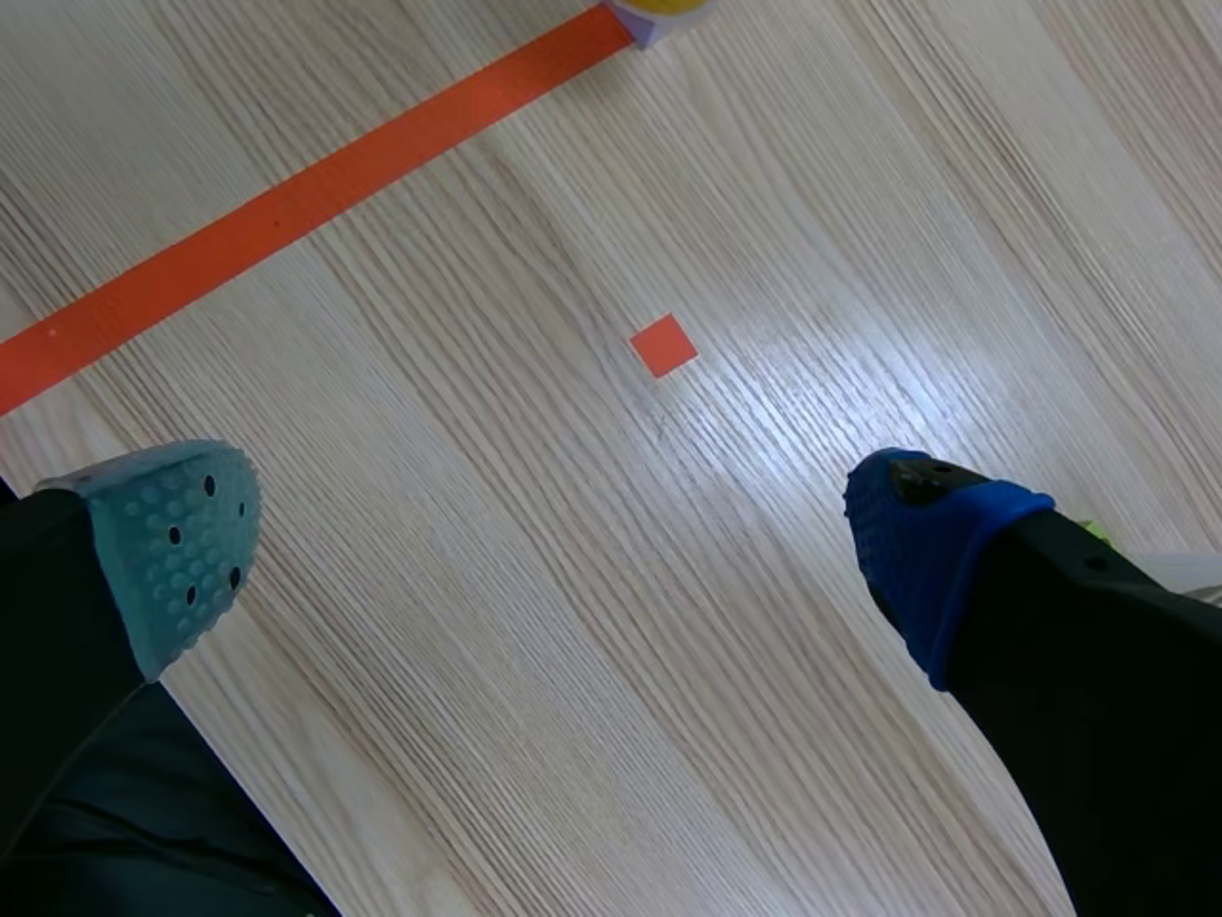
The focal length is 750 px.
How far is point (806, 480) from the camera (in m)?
0.300
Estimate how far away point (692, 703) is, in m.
0.282
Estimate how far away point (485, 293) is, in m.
0.280
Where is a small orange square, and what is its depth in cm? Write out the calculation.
Position in the image: (663, 348)
Endpoints: (649, 325), (676, 366)
Span in the image = sqrt((676 - 649)^2 + (366 - 325)^2) = 49 px
Real span ≈ 1.9 cm
Distance = focal length * real span / span in the image = 750 * 1.9 / 49 = 29.1 cm
